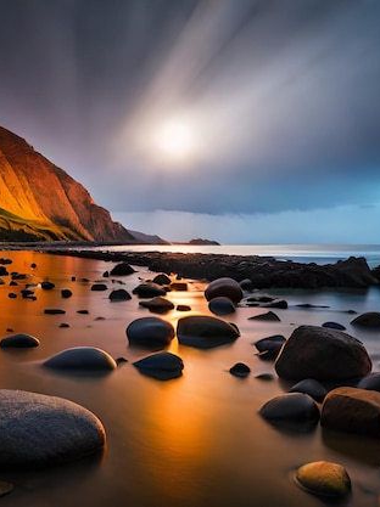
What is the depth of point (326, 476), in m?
2.740
